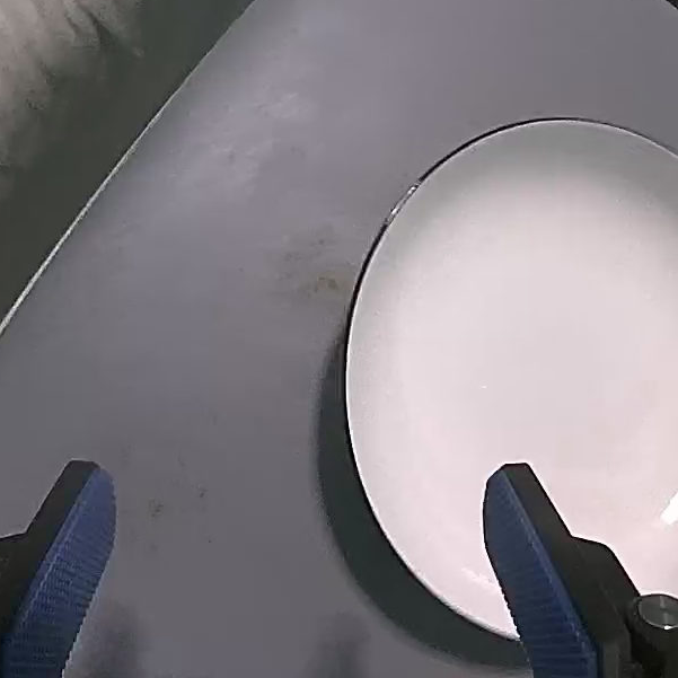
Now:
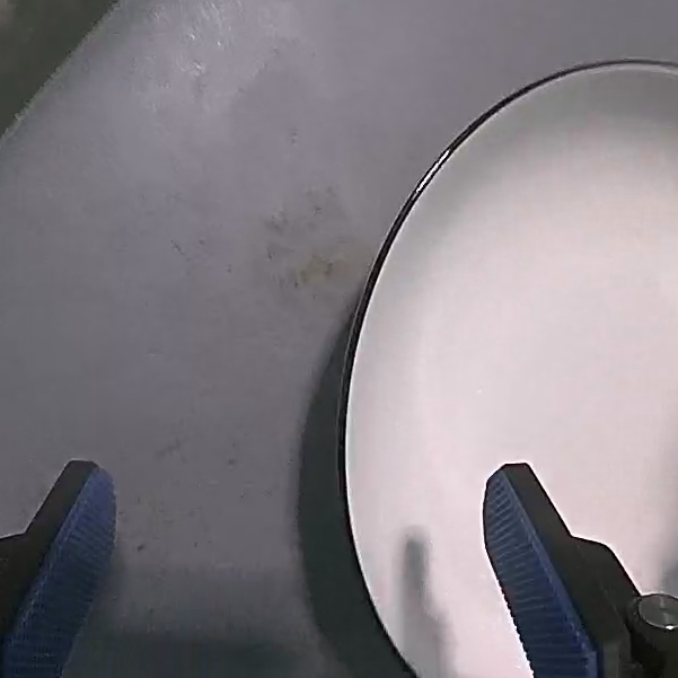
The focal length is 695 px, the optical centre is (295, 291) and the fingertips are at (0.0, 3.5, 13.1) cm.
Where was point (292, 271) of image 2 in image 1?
[300, 288]
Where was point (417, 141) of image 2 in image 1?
[391, 188]
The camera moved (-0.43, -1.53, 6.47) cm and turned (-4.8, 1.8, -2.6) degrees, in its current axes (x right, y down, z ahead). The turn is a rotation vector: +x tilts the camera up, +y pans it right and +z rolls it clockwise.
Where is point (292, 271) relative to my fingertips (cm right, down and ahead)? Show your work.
Match in image 1: (300, 288)
Lens distortion: small
Corrected for the turn = (300, 288) rotated by (4.8, -1.8, 2.6) degrees = (280, 229)
Parallax in y = 229 - 271 = -42 px
Pixels from centre = 229 - 291 = -62 px
Depth = (focal length * move down - pixels from centre * move ahead) / parallax = (695 * (-1.53) - (-62) * 6.47) / (-42) = (-1063.35 - (-401.14)) / (-42) = -662.21 / (-42) = 15.8 cm
Right of the camera = (x - centre x) * depth / focal length = (292 - 295) * 15.8 / 695 = -0.1 cm
Down from the camera = (y - centre y) * depth / focal length = (271 - 291) * 15.8 / 695 = -0.5 cm
Offset = (right, down, depth) - fingertips = (-0.1, -0.5, 15.8) - (0.0, 3.5, 13.1) = (-0.1, -4.0, 2.7) cm
Between the fingers? no
